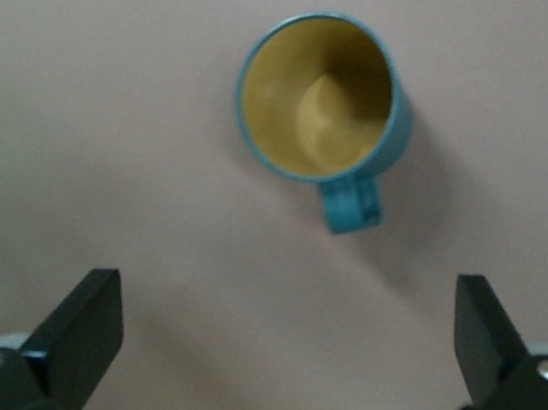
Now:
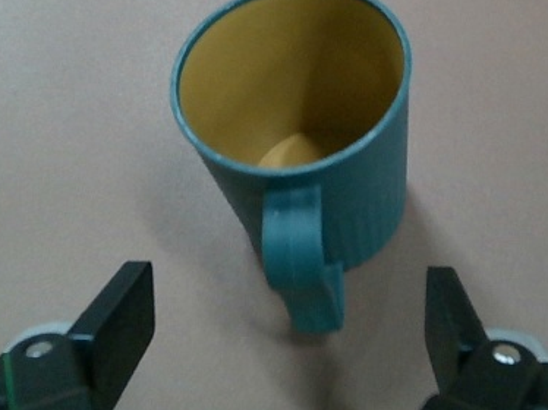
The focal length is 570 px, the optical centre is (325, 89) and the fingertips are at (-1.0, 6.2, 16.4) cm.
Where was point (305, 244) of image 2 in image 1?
[347, 214]
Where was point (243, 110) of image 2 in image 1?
[280, 87]
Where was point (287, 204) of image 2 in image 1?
[333, 190]
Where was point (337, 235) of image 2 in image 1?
[368, 182]
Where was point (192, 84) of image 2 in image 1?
[249, 105]
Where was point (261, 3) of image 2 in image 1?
[284, 31]
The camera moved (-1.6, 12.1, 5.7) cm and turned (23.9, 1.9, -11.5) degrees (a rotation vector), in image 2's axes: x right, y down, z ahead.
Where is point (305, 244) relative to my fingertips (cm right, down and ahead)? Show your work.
Same point in image 1: (347, 214)
Lens distortion: small
Corrected for the turn = (347, 214) rotated by (-23.9, -1.9, 11.5) degrees = (272, 506)
Disparity in y = 506 - 244 = 262 px
Pixels from centre = 506 - 89 = 417 px
Depth = (focal length × move down - pixels from centre × move ahead) / disparity = (570 × 12.1 - 417 × 5.7) / 262 = (6897 - 2376.9) / 262 = 4520.1 / 262 = 17.3 cm
Right of the camera = (x - centre x) × depth / focal length = (305 - 325) × 17.3 / 570 = -0.6 cm
Down from the camera = (y - centre y) × depth / focal length = (244 - 89) × 17.3 / 570 = 4.7 cm
From the fingertips = (right, down, depth) - fingertips = (-0.6, 4.7, 17.3) - (-1.0, 6.2, 16.4) = (0.4, -1.5, 0.9) cm
If I closed now, would that point be between the fingertips? maybe
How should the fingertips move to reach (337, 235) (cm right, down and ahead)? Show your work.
Same point in image 1: (368, 182)
Lens distortion: small
Corrected for the turn = (368, 182) rotated by (-23.9, -1.9, 11.5) degrees = (305, 466)
Disparity in y = 466 - 235 = 231 px
Pixels from centre = 466 - 89 = 377 px
Depth = (focal length × move down - pixels from centre × move ahead) / disparity = (570 × 12.1 - 377 × 5.7) / 231 = (6897 - 2148.9) / 231 = 4748.1 / 231 = 20.6 cm
Right of the camera = (x - centre x) × depth / focal length = (337 - 325) × 20.6 / 570 = 0.4 cm
Down from the camera = (y - centre y) × depth / focal length = (235 - 89) × 20.6 / 570 = 5.3 cm
From the fingertips = (right, down, depth) - fingertips = (0.4, 5.3, 20.6) - (-1.0, 6.2, 16.4) = (1.4, -0.9, 4.2) cm
If I closed now, would that point be between the fingertips? no
